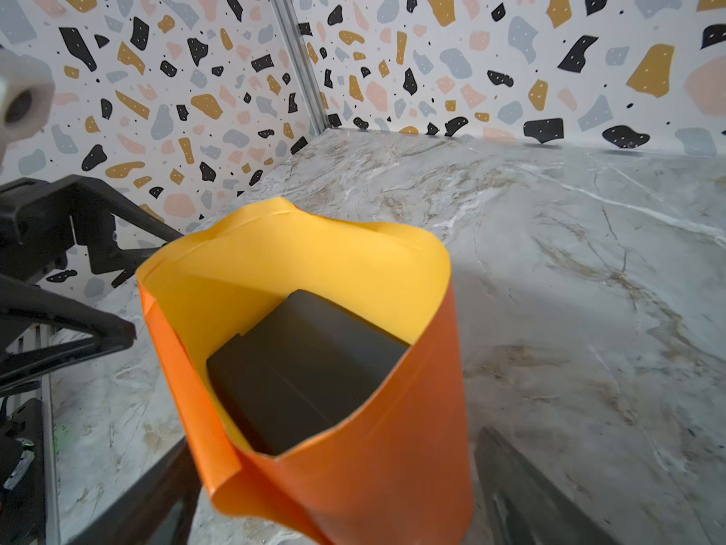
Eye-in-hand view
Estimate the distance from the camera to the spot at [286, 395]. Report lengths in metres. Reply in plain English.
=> About 0.154 meters.
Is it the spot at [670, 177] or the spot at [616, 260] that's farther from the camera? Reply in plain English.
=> I think the spot at [670, 177].
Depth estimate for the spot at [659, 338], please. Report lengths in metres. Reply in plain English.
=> Looks like 0.259 meters.
